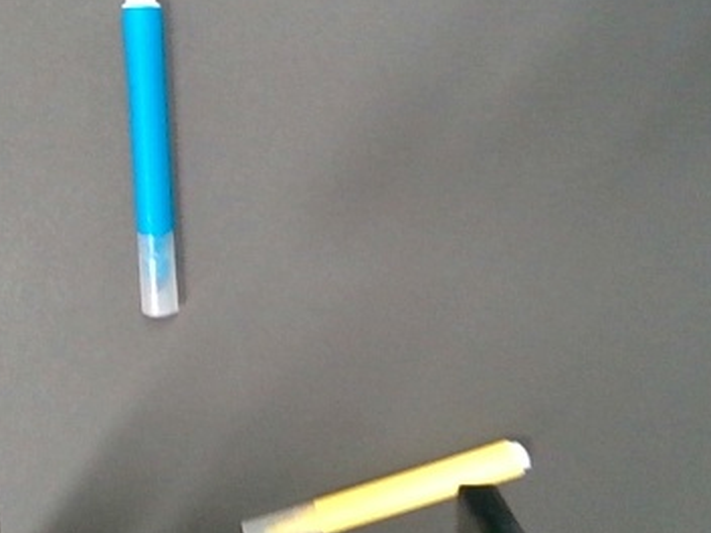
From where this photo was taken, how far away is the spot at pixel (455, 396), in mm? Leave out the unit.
366
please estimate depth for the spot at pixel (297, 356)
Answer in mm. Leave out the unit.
350
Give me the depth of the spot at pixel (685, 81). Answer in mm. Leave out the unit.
353
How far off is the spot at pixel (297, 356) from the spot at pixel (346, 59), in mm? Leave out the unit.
131
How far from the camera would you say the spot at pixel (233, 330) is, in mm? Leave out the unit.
343
